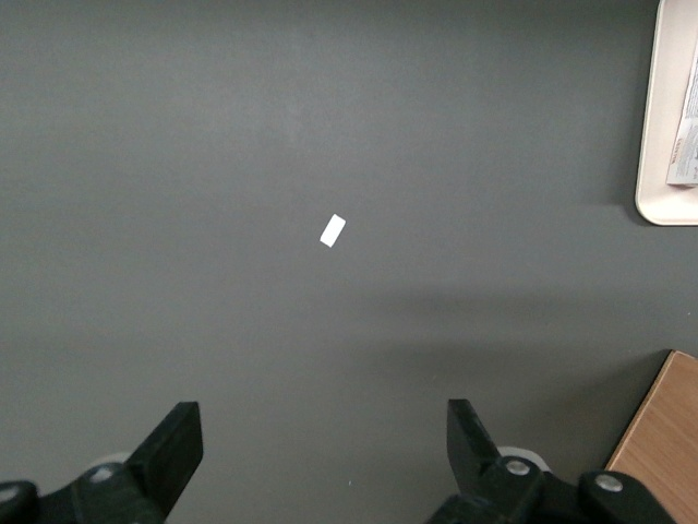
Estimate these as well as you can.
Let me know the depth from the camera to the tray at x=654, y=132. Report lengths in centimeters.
Approx. 47.8 centimeters
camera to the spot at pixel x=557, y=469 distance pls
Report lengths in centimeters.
Approx. 56.3 centimeters
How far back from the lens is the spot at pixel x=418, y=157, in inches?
Approx. 19.7 inches
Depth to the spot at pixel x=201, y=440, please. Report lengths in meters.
Approx. 0.150 meters
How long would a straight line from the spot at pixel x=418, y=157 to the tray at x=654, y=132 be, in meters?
Approx. 0.268 meters
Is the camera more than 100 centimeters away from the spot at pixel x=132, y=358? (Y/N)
N
